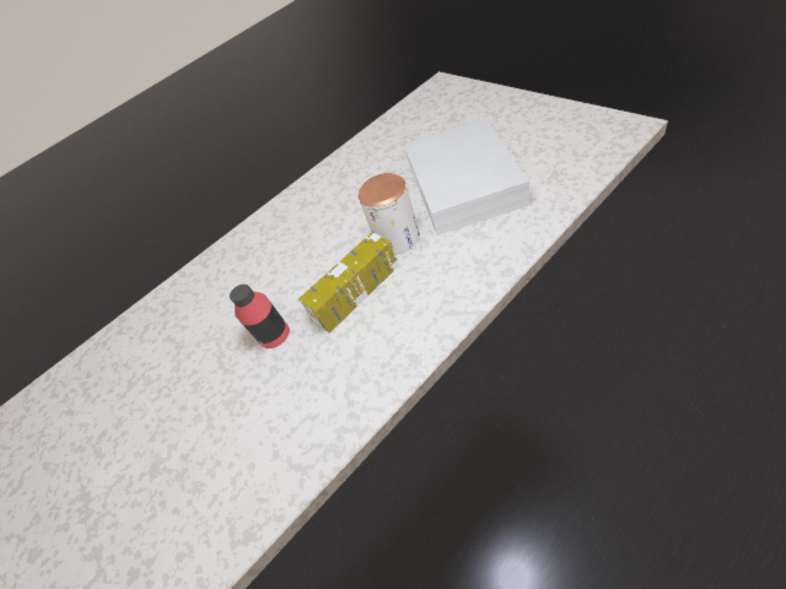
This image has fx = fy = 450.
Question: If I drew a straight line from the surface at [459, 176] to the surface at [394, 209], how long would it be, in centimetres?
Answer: 14.7 cm.

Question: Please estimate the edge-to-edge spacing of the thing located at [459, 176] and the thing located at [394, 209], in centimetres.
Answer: 2.4 cm.

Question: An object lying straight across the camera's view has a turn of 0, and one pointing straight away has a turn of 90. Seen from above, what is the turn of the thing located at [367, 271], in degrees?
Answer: 46°.

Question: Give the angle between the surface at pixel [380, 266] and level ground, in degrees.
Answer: 90°.

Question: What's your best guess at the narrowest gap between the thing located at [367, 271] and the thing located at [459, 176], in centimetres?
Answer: 8.1 cm.

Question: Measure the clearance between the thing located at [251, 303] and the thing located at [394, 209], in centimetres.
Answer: 18.8 cm.

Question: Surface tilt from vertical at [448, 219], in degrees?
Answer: 0°.

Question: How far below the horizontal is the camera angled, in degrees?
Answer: 49°.

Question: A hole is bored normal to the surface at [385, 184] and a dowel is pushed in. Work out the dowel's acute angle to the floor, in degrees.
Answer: 90°.

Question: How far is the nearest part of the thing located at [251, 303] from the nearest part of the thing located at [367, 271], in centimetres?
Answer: 3.7 cm.

